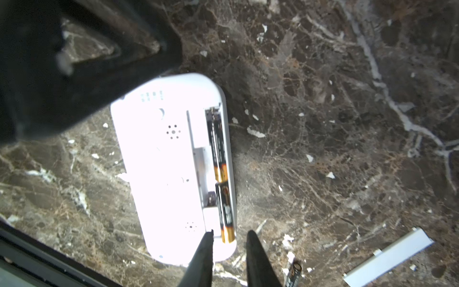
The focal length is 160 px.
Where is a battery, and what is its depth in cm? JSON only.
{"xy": [225, 213], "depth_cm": 12.0}
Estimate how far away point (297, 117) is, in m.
0.149
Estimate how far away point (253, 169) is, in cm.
16.2
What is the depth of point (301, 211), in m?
0.171
